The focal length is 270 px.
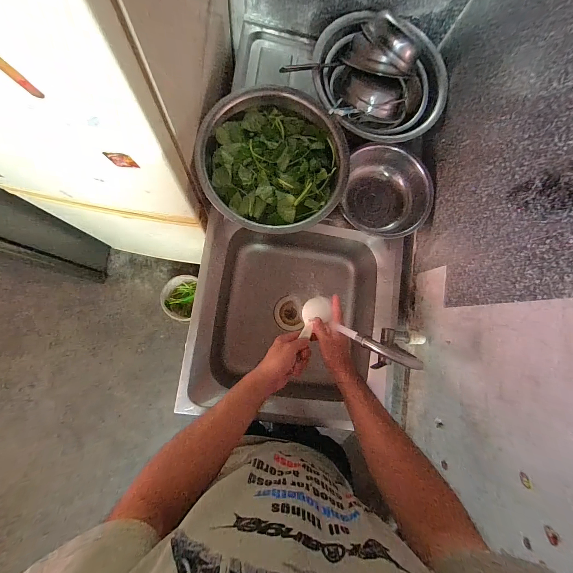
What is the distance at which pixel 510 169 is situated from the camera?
46.8 cm

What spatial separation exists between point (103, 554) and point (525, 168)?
74.4 cm

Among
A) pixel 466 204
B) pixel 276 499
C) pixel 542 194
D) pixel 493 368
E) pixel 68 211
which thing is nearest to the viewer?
pixel 276 499

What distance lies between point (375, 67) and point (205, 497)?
88.3 centimetres

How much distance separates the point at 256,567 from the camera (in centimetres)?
22.5

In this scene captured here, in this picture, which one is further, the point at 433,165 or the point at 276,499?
the point at 433,165

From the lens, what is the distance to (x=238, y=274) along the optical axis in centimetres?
82.0

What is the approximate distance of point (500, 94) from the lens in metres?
0.52

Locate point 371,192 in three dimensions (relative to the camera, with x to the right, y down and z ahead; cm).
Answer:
(22.8, -25.1, 72.7)

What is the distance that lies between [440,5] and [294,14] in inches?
14.31

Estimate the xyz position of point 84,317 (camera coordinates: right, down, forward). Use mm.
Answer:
(-1041, 160, 1398)

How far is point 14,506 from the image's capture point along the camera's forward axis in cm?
126.5

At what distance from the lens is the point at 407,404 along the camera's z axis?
0.65 m

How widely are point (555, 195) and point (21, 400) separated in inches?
79.52

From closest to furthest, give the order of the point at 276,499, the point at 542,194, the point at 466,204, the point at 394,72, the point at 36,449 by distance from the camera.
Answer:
the point at 276,499 → the point at 542,194 → the point at 466,204 → the point at 394,72 → the point at 36,449

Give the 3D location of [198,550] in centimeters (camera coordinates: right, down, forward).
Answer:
(-7.8, 23.5, 24.2)

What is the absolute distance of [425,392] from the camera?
59.1 cm

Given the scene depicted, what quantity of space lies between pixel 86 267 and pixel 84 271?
0.071 feet

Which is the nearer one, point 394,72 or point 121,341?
point 394,72

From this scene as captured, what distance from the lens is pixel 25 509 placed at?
1.26 metres

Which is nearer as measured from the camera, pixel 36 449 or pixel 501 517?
pixel 501 517

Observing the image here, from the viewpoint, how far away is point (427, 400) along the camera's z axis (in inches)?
23.04

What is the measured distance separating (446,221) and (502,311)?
0.26 metres
